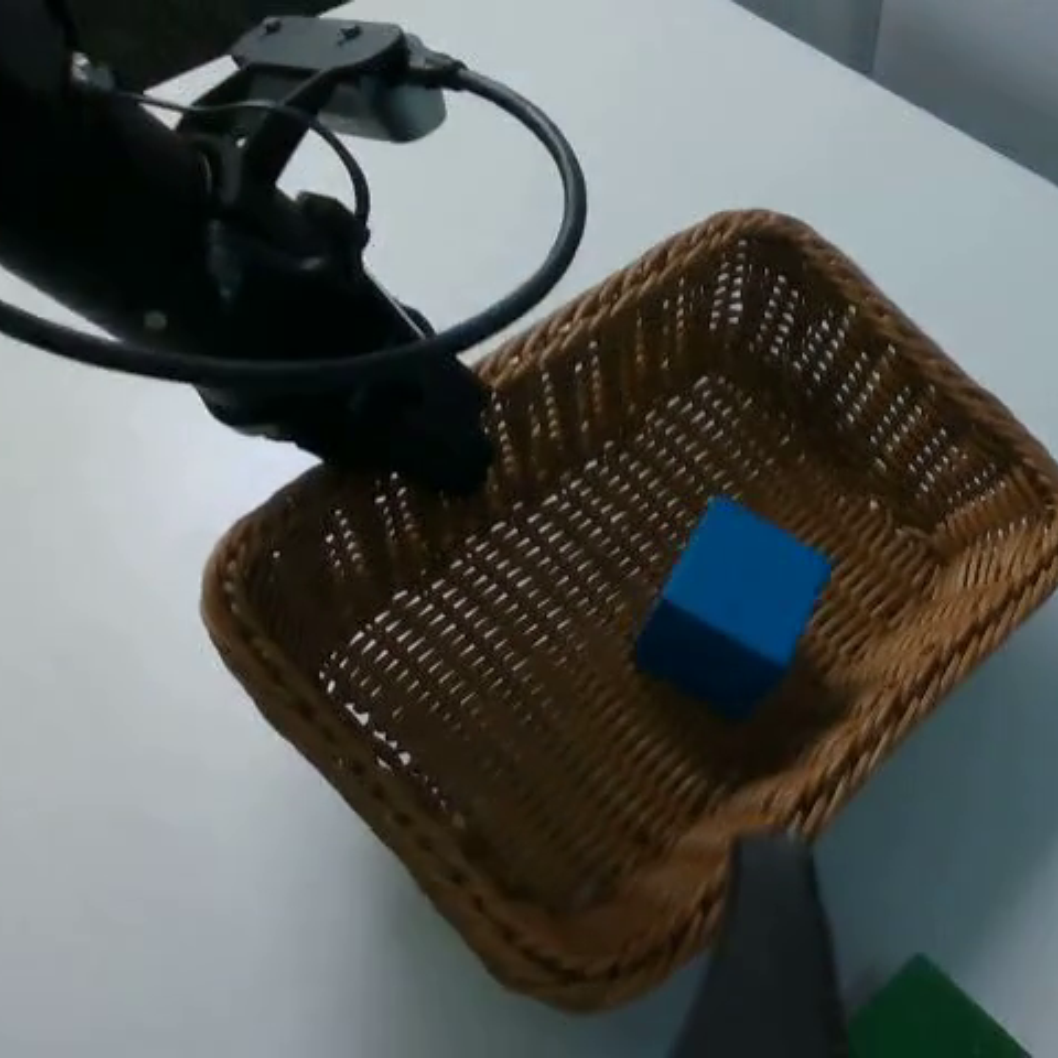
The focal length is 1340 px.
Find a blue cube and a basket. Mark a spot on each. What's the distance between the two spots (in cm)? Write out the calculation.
Blue cube: pixel (732, 611), depth ≈ 47.3 cm
Basket: pixel (433, 644), depth ≈ 53.6 cm
Offset across the image ≈ 11.6 cm
Depth offset = 53.6 − 47.3 = 6.3 cm
Straight-line distance = √(offset across the image² + depth offset²) = √(11.6² + 6.3²) = 13.2 cm
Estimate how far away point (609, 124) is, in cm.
77.6
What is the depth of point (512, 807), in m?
0.495
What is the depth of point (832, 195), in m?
0.738
